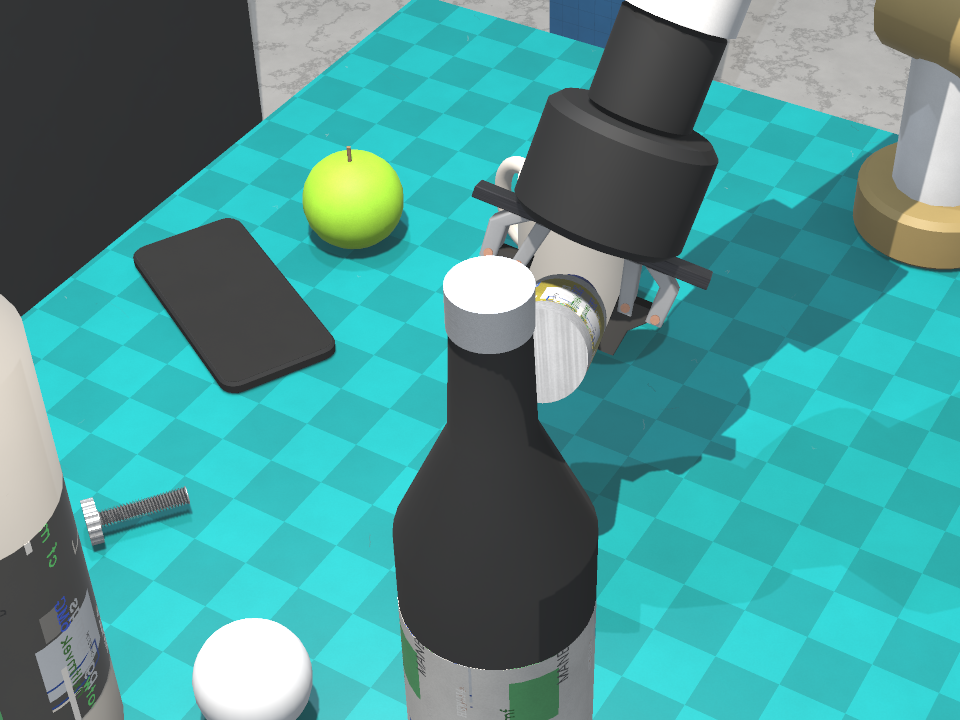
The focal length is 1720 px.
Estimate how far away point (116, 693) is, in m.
0.785
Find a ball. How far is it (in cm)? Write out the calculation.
Pixel: (252, 673)
Edges: (193, 669), (311, 669)
Apparent span = 311 - 193 = 118 px
Real span: about 5.2 cm
Distance from the camera = focal length * real span / apparent span = 1720 * 5.2 / 118 = 75.8 cm
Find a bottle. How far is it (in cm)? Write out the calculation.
Pixel: (495, 529)
Edges: (408, 488), (583, 488)
Apparent span = 583 - 408 = 175 px
Real span: about 6.3 cm
Distance from the camera = focal length * real span / apparent span = 1720 * 6.3 / 175 = 61.9 cm
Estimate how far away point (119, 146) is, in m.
2.453
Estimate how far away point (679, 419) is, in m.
0.942
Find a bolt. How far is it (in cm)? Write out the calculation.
Pixel: (128, 511)
Edges: (86, 522), (187, 495)
Apparent span = sqrt((187 - 86)^2 + (522 - 495)^2) = 105 px
Real span: about 5.3 cm
Distance from the camera = focal length * real span / apparent span = 1720 * 5.3 / 105 = 86.8 cm
